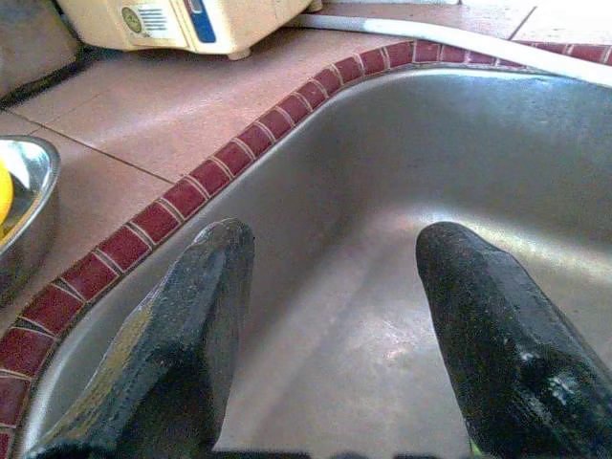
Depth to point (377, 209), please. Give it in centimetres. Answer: 33.0 centimetres
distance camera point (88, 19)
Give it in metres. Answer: 0.315 metres
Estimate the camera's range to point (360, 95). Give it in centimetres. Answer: 27.7 centimetres
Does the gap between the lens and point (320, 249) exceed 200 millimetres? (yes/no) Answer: yes
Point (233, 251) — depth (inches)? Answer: 3.2 inches
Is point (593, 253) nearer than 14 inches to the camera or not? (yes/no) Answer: yes
